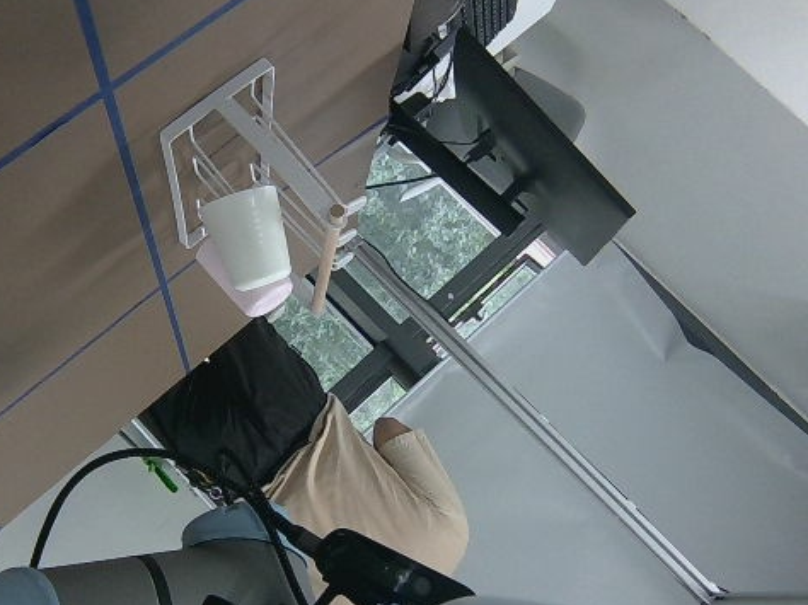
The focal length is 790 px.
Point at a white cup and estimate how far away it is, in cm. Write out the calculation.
Position in the image: (241, 222)
Opposite edges: (235, 193), (266, 285)
Apparent span = √((266 − 235)² + (285 − 193)²) = 97 px
Actual span ≈ 8.6 cm
Distance = focal length × actual span ÷ apparent span = 790 × 8.6 ÷ 97 = 70.0 cm
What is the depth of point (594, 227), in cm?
111.4
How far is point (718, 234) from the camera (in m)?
2.568
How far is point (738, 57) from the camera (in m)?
2.088
